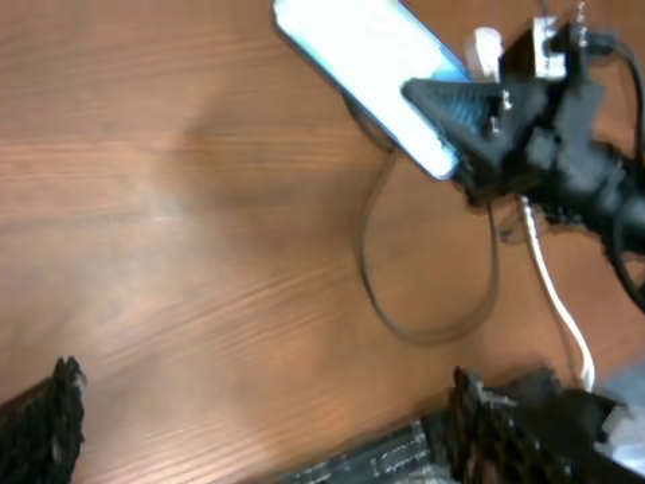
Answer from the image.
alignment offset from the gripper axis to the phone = Right: 6.3 centimetres and up: 6.7 centimetres.
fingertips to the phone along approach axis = 25.3 centimetres.
